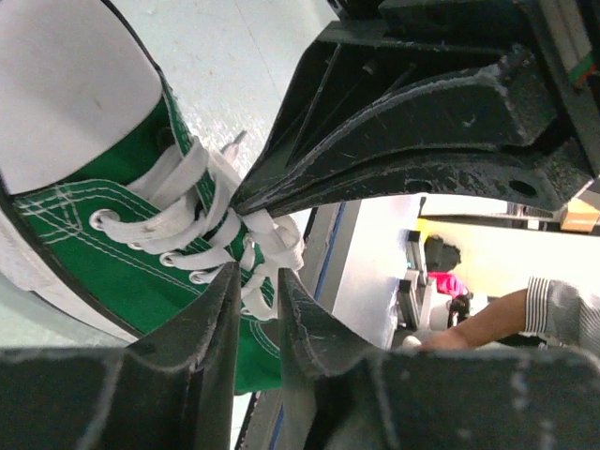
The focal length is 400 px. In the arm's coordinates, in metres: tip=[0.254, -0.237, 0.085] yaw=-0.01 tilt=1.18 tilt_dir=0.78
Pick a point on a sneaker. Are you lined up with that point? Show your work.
Sneaker: pixel (87, 191)
Going straight down, the gripper lands at: (186, 262)
Error right in the image ≈ -0.039 m
Error up in the image ≈ 0.032 m
Image right, in the arm's axes = (cos(yaw), sin(yaw)) = (cos(-0.01), sin(-0.01)) = (1.000, -0.010)
Image up, in the arm's axes = (-sin(yaw), cos(yaw)) = (0.010, 1.000)
Move = error right * image right + error up * image up = -0.039 * (1.000, -0.010) + 0.032 * (0.010, 1.000) = (-0.039, 0.032) m
Target = tip + move = (0.254, -0.237) + (-0.039, 0.032) = (0.215, -0.205) m
Length of the move = sqrt((-0.039)^2 + 0.032^2) = 0.050 m
Lined up (within 0.02 m)? 0.050 >= 0.02, so no
